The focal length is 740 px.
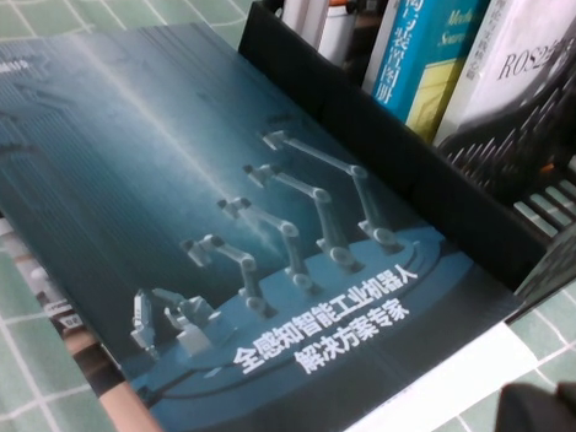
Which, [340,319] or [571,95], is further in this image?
[571,95]

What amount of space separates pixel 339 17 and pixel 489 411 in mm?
258

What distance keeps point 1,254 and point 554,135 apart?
1.341 feet

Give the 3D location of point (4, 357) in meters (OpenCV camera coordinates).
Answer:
(-0.137, 0.068, 0.351)

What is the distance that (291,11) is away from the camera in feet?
1.645

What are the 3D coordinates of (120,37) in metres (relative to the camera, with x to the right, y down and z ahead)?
(-0.111, -0.119, 0.491)

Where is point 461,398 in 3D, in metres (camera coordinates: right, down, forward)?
(0.081, 0.086, 0.353)

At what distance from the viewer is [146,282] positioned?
34.2cm

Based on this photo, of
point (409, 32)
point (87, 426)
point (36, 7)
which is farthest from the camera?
point (36, 7)

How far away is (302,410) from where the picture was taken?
316mm

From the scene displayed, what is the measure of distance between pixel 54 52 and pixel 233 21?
231 millimetres

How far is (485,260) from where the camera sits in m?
0.433

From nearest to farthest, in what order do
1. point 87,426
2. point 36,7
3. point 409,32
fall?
1. point 87,426
2. point 409,32
3. point 36,7

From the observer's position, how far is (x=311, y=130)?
48.0 cm

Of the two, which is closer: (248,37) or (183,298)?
(183,298)

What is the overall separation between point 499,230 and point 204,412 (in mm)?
207

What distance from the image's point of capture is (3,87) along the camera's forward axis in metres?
0.413

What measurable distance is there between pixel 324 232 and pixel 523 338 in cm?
16.0

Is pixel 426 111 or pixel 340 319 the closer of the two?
pixel 340 319

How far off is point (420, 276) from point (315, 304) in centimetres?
7.1

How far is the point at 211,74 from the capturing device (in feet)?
1.617

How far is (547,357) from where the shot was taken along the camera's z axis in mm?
472

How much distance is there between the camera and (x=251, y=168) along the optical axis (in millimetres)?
430
